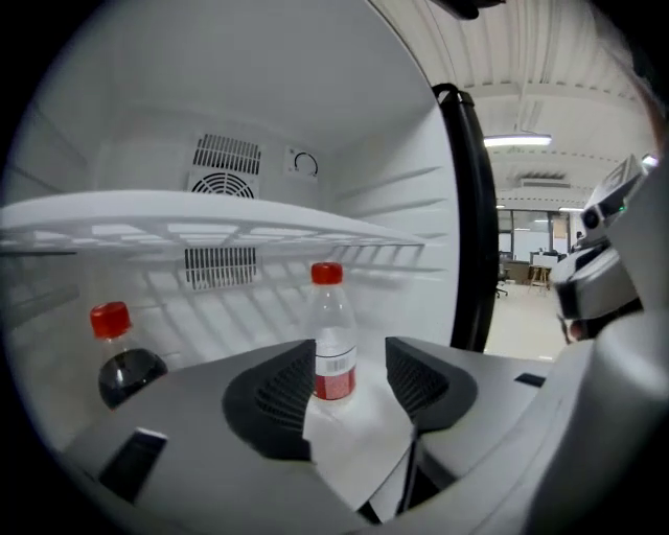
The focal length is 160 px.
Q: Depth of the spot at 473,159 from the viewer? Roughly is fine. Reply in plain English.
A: Seen from the camera, the spot at 473,159 lies at a depth of 136 millimeters.
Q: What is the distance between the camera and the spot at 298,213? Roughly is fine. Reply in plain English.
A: In camera coordinates, the spot at 298,213 has a depth of 54 millimeters.
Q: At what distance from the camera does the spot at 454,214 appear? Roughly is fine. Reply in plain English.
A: In this image, the depth of the spot at 454,214 is roughly 150 millimeters.
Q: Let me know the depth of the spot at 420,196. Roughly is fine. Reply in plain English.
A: From the viewpoint of this photo, the spot at 420,196 is 172 millimeters away.
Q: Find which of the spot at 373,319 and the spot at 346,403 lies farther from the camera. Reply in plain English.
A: Of the pair the spot at 373,319 and the spot at 346,403, the one farther out is the spot at 373,319.
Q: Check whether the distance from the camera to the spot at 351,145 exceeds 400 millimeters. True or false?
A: False
